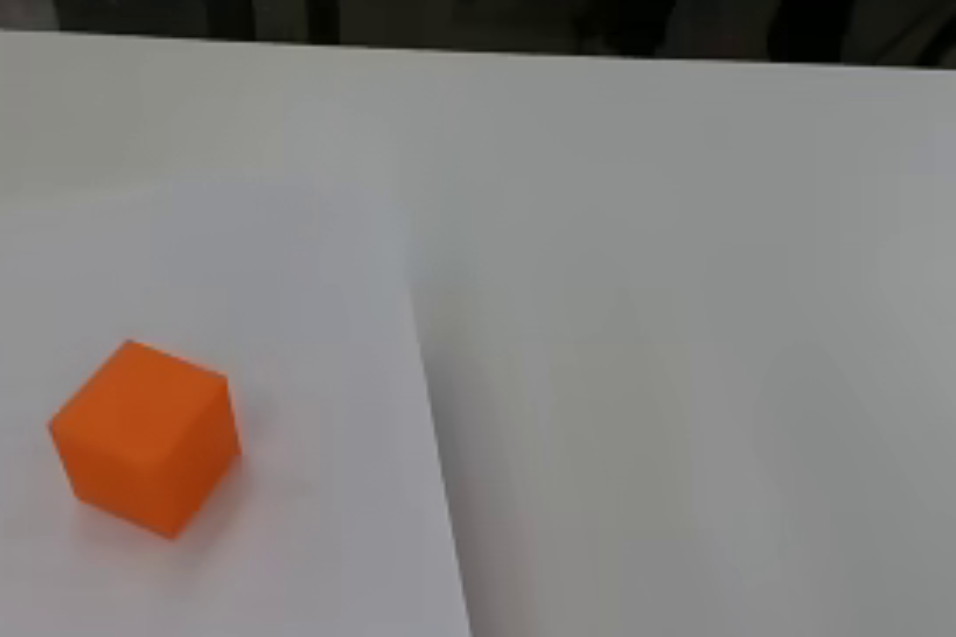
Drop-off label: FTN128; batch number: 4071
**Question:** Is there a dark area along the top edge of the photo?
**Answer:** Yes, there is a dark area along the top edge.

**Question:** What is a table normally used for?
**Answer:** A table is normally used for holding things on its flat top.

**Question:** I'm about to grab the cube near (145, 435). How wide is it in cm? Tell me briefly.
**Answer:** It's about 5.6 cm across.

**Question:** How far away from the viewer does the sheet near (274, 593) sit in cm? Tell me briefly.
**Answer:** Roughly 33.3 cm.

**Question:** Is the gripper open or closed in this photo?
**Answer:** Can't tell; no gripper is visible

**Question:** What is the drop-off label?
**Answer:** FTN128

